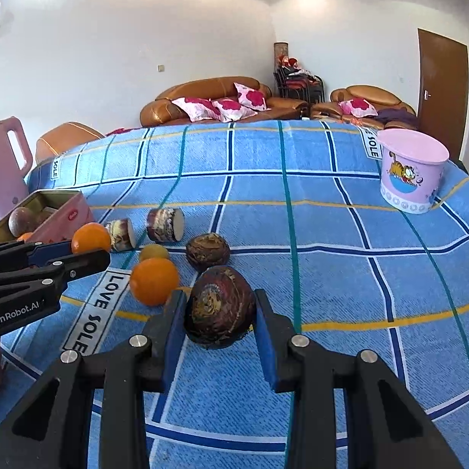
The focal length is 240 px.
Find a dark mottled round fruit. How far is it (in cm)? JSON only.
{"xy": [221, 307], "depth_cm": 10.2}
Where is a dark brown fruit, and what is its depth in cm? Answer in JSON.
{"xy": [23, 221], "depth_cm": 25.5}
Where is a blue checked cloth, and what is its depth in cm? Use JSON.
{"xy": [359, 272], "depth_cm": 17.2}
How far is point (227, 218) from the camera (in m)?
0.252
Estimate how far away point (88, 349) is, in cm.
14.6
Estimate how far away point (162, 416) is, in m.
0.107
